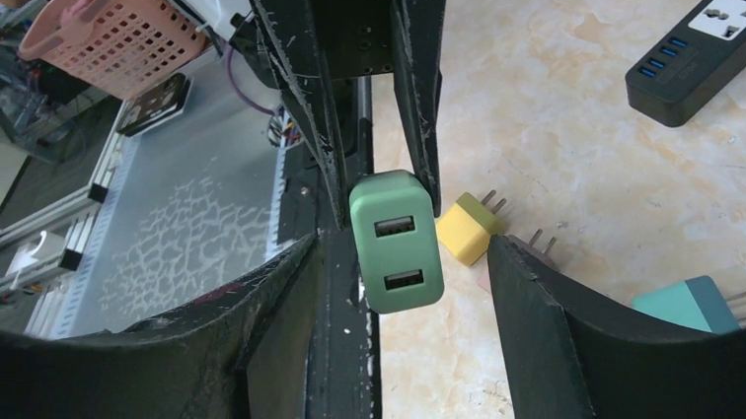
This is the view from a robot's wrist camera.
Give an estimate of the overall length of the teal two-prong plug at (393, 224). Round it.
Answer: 5 centimetres
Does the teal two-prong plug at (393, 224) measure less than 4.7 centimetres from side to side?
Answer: Yes
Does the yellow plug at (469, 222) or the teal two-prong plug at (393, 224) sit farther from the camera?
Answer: The yellow plug
